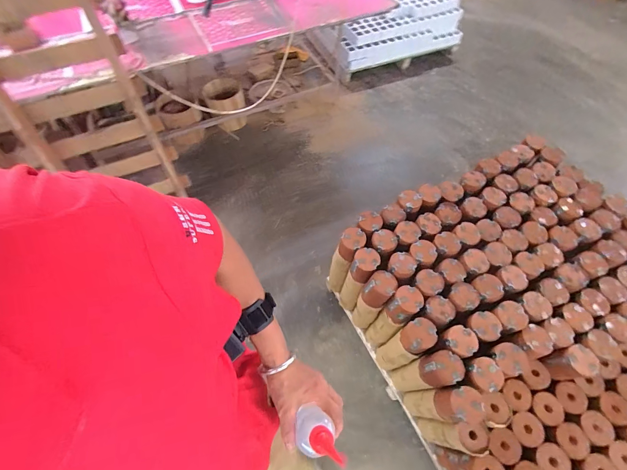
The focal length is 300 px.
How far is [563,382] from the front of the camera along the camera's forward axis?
2.853ft

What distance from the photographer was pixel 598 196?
1.085m

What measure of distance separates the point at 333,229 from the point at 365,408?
0.832 meters

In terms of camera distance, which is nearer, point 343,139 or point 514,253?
point 514,253

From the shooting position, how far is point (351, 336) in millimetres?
1307

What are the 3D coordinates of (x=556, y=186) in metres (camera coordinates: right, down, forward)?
(0.874, -0.172, 1.090)

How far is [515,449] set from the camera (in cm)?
79.2

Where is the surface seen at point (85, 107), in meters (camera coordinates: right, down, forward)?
(-0.913, -0.510, 1.199)

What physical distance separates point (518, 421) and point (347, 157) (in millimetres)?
1491

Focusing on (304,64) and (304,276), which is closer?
(304,276)

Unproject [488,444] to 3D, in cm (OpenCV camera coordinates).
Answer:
(45.0, 54.1, 77.8)

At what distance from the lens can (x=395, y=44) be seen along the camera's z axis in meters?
2.227

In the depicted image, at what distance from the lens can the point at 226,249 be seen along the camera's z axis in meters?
0.369

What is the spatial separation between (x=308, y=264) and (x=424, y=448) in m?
0.872

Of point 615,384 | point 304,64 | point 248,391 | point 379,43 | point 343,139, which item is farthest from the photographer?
point 304,64

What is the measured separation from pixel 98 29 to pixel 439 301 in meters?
1.462

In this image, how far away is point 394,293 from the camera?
0.875 metres

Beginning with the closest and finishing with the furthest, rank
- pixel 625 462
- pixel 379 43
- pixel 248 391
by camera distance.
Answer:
pixel 248 391 < pixel 625 462 < pixel 379 43

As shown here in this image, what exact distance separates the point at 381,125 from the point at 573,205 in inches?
47.63

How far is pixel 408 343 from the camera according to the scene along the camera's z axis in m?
0.860

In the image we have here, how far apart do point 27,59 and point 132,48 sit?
376 millimetres

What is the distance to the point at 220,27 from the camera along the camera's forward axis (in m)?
1.336

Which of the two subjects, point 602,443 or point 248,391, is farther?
point 602,443
